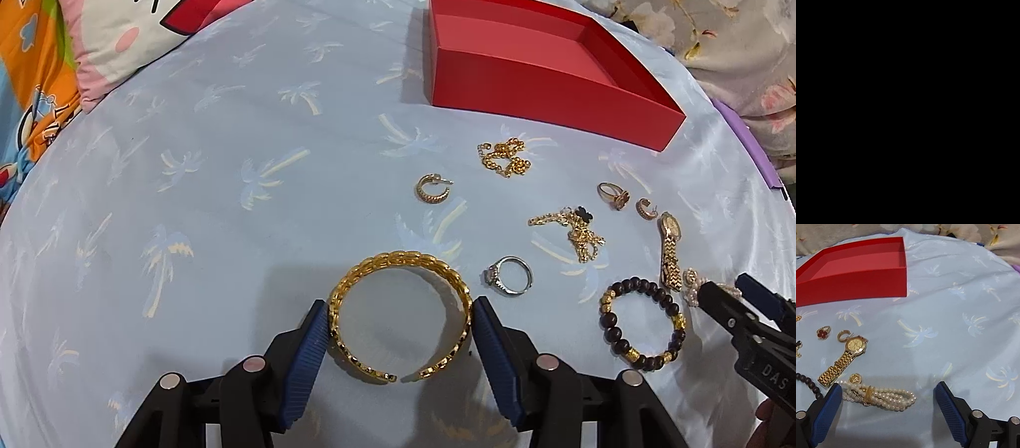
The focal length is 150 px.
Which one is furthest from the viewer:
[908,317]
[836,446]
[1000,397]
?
[908,317]

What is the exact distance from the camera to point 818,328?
0.17 meters

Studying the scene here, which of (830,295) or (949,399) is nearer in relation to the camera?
(949,399)

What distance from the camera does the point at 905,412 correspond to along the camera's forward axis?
0.11 metres

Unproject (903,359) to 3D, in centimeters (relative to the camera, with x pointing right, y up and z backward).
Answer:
(-0.5, -2.3, -14.5)

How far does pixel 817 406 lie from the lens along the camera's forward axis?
0.228ft

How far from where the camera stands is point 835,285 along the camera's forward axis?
0.19m

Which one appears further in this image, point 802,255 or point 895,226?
point 802,255

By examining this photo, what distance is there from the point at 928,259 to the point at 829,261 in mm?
293

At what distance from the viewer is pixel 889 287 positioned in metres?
0.20

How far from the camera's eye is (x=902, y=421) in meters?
0.10

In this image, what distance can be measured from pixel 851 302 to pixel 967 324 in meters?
0.17

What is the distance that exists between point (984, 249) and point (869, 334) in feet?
1.55

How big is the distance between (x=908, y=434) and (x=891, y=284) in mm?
183

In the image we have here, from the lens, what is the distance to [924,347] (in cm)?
15.5

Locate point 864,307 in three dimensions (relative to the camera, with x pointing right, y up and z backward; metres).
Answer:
(-0.062, 0.041, -0.202)

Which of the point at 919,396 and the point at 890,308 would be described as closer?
the point at 919,396

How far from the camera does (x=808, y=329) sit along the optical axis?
174mm

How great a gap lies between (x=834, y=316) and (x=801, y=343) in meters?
0.06

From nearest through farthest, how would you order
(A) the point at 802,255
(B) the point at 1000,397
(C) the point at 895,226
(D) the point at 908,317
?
(B) the point at 1000,397
(D) the point at 908,317
(C) the point at 895,226
(A) the point at 802,255

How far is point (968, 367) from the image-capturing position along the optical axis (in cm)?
13.9

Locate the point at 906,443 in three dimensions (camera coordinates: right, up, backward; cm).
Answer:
(0.2, -8.2, -9.1)

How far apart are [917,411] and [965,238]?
0.58m
